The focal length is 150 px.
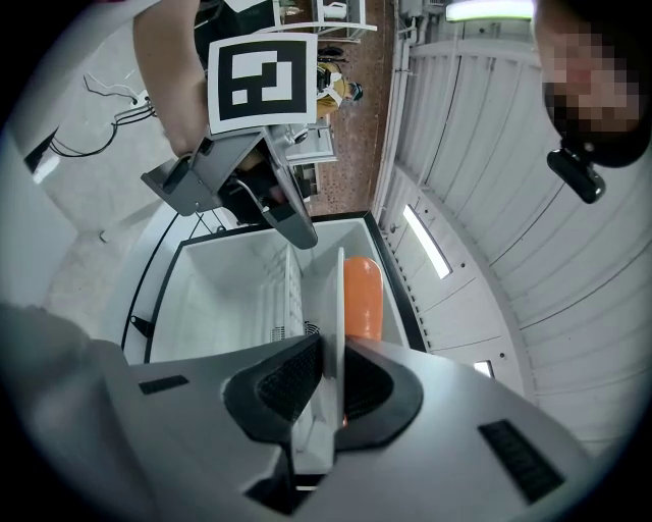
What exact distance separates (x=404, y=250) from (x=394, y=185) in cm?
135.1

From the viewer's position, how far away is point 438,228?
1.912 metres

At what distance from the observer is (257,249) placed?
309mm

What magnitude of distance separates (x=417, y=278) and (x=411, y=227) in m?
0.959

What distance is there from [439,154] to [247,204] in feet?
8.154

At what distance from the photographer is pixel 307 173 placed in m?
2.613

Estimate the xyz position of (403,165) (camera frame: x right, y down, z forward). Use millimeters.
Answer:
(1373, -1677, 2342)

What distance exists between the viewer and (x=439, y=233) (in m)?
1.908

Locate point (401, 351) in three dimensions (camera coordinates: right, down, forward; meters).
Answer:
(0.041, 0.050, 0.072)

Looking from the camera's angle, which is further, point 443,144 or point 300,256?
point 443,144

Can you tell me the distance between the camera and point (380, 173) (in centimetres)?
260.5

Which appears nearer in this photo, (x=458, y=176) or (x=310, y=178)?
(x=458, y=176)

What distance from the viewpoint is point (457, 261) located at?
1.637 m

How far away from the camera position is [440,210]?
5.395 feet

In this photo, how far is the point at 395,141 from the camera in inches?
77.18

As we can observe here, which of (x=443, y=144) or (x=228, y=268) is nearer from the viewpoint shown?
(x=228, y=268)

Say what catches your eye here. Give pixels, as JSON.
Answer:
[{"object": "orange food", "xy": [363, 298]}, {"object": "plate", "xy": [336, 296]}]

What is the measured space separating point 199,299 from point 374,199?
3448 mm
